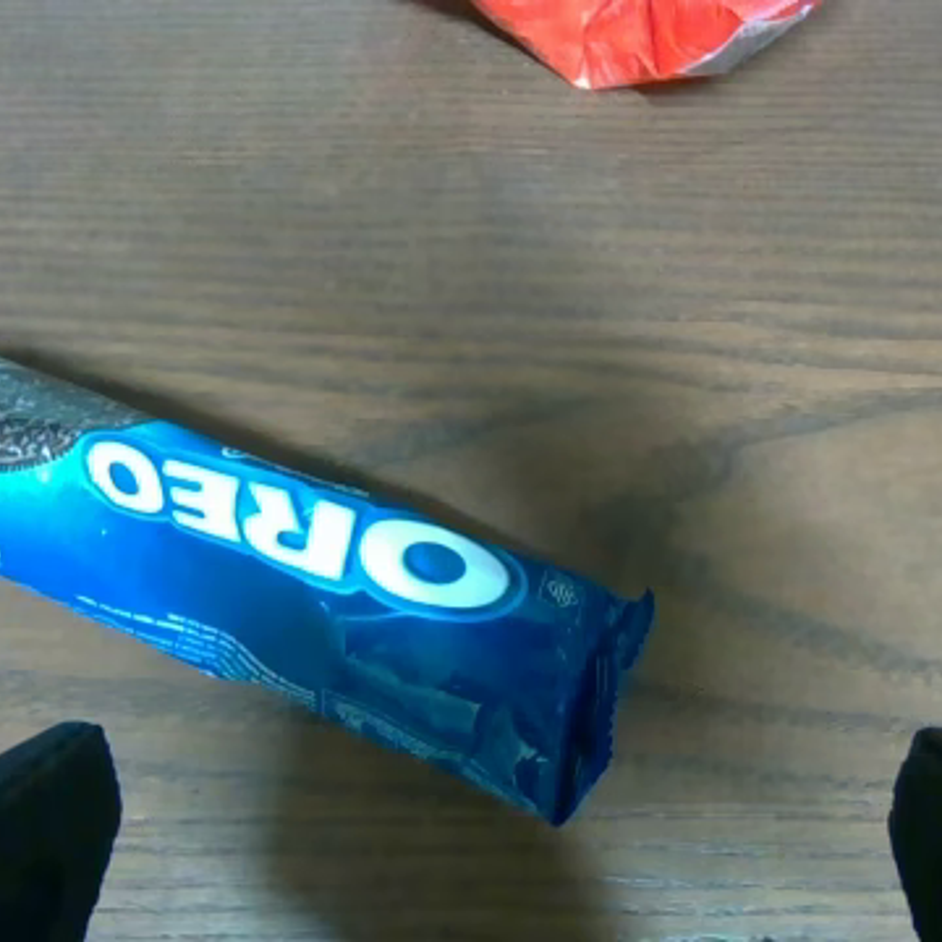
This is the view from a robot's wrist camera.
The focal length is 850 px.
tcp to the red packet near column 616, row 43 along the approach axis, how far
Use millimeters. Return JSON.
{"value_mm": 196}

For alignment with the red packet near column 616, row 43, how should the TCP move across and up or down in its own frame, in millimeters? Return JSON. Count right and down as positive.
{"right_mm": 34, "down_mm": -76}

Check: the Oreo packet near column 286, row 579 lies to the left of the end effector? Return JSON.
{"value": true}

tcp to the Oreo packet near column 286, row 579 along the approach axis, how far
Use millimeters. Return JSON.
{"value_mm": 65}

